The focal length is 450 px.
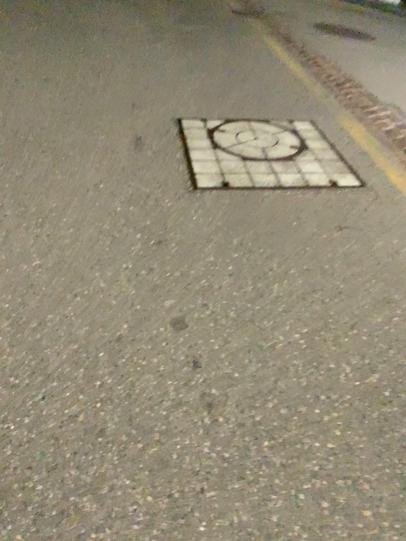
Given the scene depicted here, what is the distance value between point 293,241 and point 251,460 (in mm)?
1276

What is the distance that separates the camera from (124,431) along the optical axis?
1.47 meters

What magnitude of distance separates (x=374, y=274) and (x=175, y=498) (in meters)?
1.45

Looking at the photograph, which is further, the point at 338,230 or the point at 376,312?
the point at 338,230

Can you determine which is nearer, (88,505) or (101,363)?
(88,505)

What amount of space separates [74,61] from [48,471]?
4554mm

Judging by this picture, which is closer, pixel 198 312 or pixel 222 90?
pixel 198 312

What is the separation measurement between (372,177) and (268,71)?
246 centimetres

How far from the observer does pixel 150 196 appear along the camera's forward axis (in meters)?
2.64

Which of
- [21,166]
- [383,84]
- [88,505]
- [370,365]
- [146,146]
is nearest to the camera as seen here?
[88,505]

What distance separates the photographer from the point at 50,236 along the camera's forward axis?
2266 millimetres

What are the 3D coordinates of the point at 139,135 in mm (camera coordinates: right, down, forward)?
(-461, -954, 3314)

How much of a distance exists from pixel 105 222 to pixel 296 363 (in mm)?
1252

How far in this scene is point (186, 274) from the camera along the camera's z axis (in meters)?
2.12

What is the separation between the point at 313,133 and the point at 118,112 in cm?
158

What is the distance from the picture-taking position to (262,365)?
1.73 metres

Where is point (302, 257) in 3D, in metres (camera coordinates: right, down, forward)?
(0.51, -0.03, 2.29)

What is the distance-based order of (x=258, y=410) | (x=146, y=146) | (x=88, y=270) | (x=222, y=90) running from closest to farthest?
(x=258, y=410) < (x=88, y=270) < (x=146, y=146) < (x=222, y=90)

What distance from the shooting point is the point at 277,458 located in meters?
1.44

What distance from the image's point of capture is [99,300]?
1931 millimetres

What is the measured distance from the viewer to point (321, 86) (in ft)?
15.1

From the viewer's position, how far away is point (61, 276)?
203cm

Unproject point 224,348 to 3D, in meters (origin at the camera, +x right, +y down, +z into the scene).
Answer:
(0.09, 0.33, 1.78)
